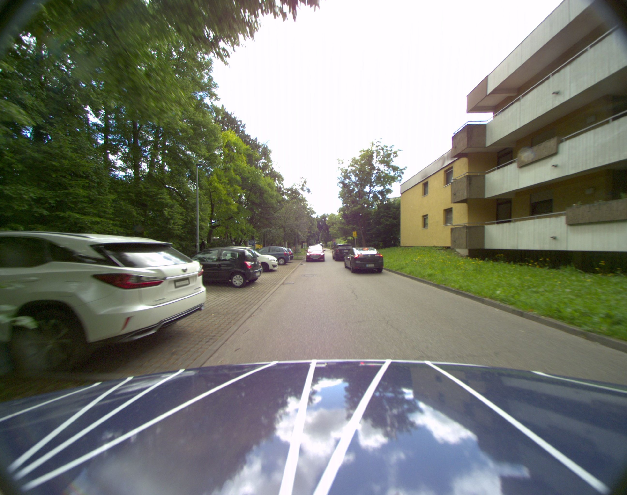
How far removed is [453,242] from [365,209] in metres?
14.6

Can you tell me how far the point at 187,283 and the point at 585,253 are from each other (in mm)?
11778

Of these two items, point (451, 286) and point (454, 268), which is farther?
point (454, 268)

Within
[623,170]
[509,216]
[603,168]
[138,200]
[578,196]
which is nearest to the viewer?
[603,168]

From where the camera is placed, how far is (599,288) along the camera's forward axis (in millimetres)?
5608

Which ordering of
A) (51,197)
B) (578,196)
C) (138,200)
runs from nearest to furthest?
(578,196), (51,197), (138,200)

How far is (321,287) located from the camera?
8.89 meters

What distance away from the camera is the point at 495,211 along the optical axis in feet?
42.5

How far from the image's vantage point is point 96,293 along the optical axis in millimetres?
2515

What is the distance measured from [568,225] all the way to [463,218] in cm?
570

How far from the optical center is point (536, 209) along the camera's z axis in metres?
10.7

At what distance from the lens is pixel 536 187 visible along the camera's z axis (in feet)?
33.6

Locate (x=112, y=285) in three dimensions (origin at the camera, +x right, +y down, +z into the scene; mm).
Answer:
(-2353, 415, 2562)

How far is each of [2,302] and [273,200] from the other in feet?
76.2

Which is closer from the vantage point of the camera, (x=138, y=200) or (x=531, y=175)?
(x=531, y=175)

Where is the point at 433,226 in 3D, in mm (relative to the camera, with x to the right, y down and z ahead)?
(9151, -1779, 16993)

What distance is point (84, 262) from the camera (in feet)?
8.84

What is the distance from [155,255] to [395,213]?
26542 mm

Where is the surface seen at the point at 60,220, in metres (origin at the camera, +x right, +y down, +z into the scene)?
(-11.71, -1.35, 10.15)

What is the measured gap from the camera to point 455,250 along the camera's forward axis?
12791 mm

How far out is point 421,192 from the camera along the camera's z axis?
18.9 meters

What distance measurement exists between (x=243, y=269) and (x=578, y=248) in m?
11.7

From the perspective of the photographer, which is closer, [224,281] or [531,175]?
[224,281]
